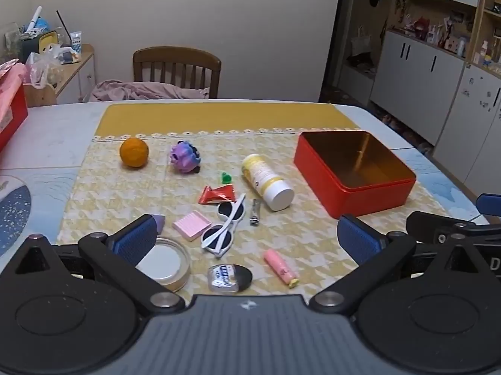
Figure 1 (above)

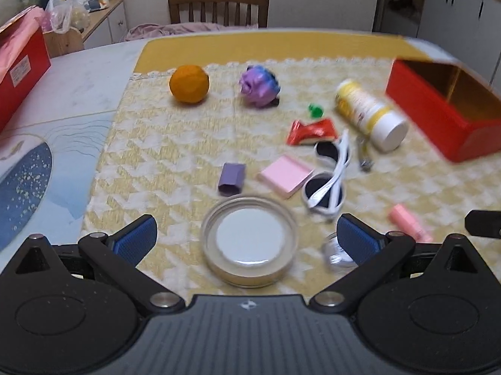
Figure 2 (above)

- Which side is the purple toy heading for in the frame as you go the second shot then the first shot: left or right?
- Left
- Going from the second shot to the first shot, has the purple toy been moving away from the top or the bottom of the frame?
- The top
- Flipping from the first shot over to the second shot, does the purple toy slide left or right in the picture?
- Right
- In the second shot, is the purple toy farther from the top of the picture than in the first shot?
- No
